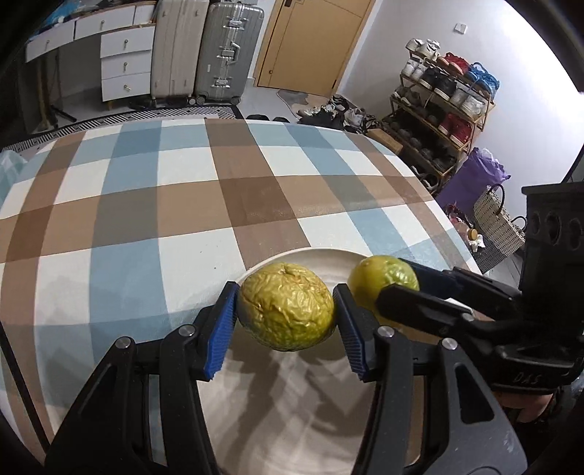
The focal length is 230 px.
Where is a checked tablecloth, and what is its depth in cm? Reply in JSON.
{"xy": [146, 205], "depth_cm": 17.2}
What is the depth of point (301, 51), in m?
1.60
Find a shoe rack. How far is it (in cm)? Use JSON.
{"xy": [444, 106], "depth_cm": 105.3}
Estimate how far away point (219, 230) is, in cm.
18.0
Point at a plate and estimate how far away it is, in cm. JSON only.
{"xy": [292, 402], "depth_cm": 11.0}
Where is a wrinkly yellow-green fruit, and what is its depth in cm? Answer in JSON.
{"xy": [287, 309], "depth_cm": 9.0}
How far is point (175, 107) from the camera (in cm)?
115.9
